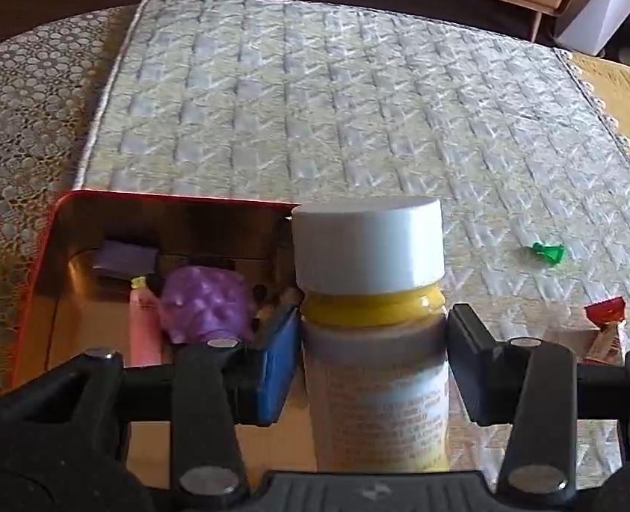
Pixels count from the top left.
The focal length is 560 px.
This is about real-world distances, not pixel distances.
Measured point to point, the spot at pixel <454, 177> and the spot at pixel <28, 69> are 39 cm apart.
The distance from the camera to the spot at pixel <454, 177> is 45 cm.
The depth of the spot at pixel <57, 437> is 7 cm.
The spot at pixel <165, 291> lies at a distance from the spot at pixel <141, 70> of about 26 cm.
